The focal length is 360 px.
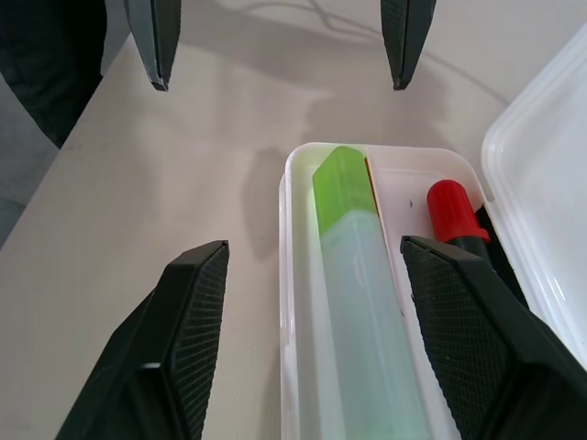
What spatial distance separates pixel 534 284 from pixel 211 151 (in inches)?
5.71

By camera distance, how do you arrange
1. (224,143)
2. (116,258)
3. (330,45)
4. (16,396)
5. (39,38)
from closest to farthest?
(16,396) → (116,258) → (224,143) → (330,45) → (39,38)

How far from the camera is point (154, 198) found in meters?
0.155

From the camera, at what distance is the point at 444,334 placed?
7.8cm

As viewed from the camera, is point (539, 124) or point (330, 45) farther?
point (330, 45)

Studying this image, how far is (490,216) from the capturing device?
6.23 inches

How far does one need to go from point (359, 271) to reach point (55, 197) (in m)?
0.128

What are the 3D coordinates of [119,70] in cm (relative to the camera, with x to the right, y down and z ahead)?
(-9.5, -8.4, 20.0)

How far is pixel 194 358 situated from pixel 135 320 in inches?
0.52

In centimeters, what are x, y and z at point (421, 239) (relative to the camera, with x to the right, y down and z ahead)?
(3.7, 0.5, 10.1)

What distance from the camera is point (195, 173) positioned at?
6.50 inches

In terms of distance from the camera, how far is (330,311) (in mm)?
131

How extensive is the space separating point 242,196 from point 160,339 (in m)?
0.104

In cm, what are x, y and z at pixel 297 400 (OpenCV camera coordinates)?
(0.3, 5.7, 11.4)

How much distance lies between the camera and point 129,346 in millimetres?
61

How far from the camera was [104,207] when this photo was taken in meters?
0.150

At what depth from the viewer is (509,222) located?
0.494ft

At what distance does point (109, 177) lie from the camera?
0.159 meters

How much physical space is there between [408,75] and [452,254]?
62mm

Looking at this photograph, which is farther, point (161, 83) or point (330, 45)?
point (330, 45)

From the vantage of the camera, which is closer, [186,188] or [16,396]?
[16,396]

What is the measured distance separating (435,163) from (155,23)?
0.438 ft

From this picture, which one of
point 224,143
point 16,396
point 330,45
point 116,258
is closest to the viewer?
point 16,396
